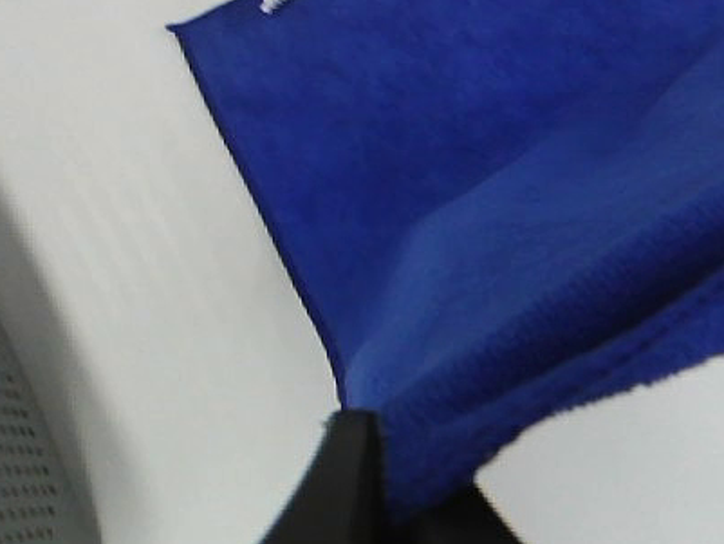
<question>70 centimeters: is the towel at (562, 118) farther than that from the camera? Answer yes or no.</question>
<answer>no</answer>
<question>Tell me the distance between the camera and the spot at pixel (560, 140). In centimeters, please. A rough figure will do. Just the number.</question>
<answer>49</answer>
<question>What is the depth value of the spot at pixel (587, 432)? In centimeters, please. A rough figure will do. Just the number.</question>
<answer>47</answer>
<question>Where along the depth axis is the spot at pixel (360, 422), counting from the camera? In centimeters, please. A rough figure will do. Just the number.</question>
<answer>11</answer>
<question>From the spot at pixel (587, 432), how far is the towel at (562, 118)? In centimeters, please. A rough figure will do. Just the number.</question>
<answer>17</answer>
